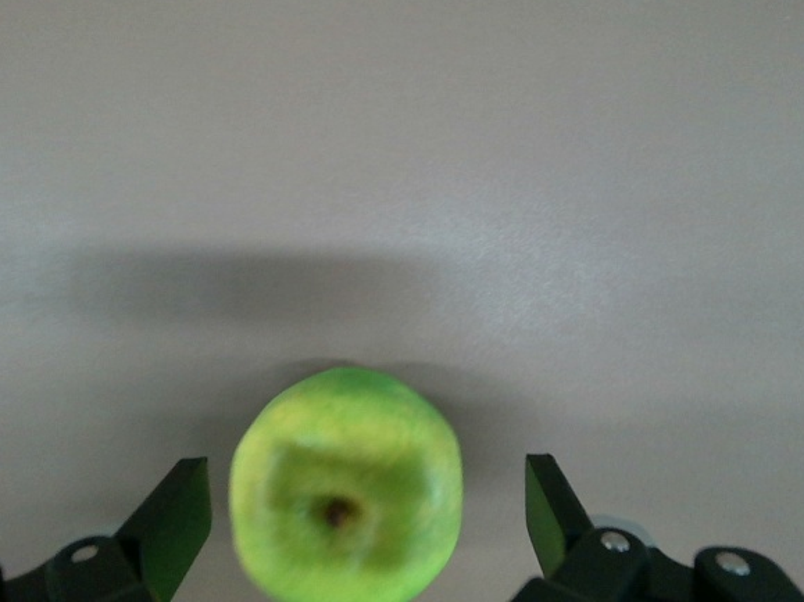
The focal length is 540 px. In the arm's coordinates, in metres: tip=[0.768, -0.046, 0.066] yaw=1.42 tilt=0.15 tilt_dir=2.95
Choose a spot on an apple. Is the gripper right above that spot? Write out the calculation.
Apple: at (347, 491)
Spot straight below the gripper: (368, 464)
Error right in the image: about -0.006 m
Error up in the image: about -0.008 m
Image right, in the arm's axes = (cos(yaw), sin(yaw)) = (cos(1.42), sin(1.42)) = (0.150, 0.989)
Image up, in the arm's axes = (-sin(yaw), cos(yaw)) = (-0.989, 0.150)
Move = error right * image right + error up * image up = -0.006 * (0.150, 0.989) + (-0.008) * (-0.989, 0.150) = (0.007, -0.007) m
Goal = tip + move = (0.768, -0.046) + (0.007, -0.007) = (0.775, -0.053) m
Length of the move = sqrt(0.007^2 + (-0.007)^2) = 0.010 m
Lined up (within 0.02 m)? 0.010 < 0.02, so yes
